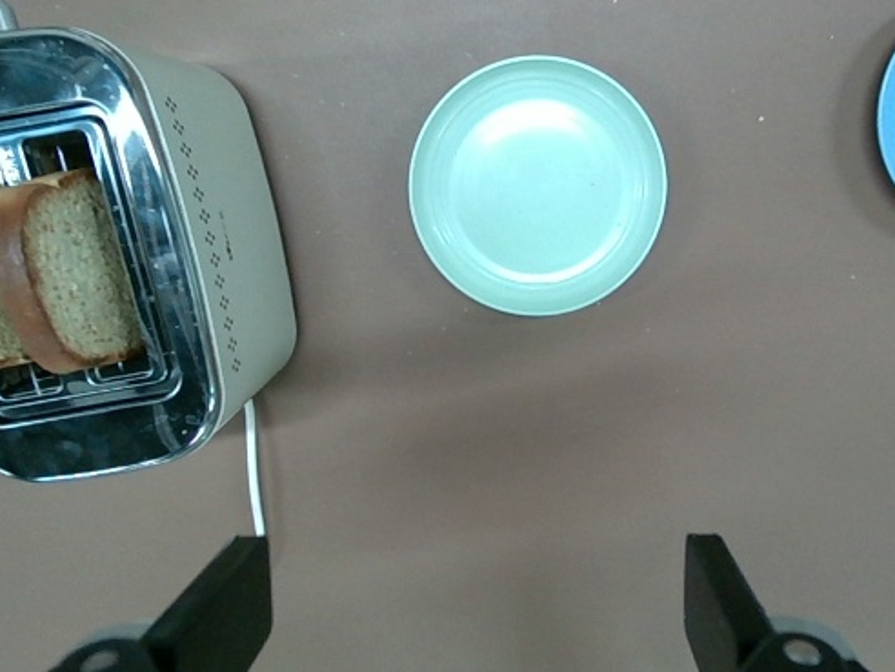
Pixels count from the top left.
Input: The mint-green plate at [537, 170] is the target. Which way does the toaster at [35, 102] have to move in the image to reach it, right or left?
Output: right
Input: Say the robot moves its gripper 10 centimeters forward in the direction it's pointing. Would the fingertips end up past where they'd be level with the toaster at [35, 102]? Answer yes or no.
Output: no
